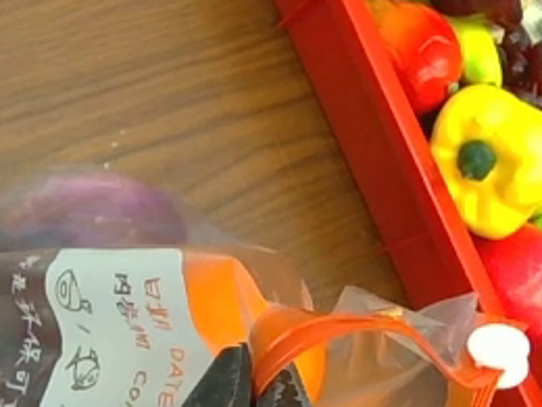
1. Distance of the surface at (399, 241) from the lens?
465 millimeters
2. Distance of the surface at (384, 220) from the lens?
473 millimeters
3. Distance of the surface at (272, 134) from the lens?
471 millimeters
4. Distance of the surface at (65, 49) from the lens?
424 millimeters
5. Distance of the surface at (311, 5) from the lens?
458 millimeters
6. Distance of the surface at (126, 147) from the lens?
425 millimeters
